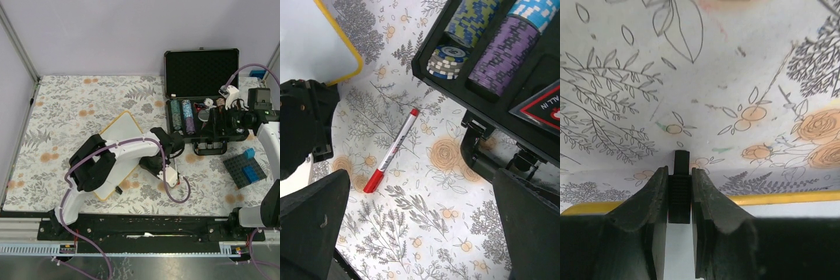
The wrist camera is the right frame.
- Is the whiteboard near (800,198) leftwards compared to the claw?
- nope
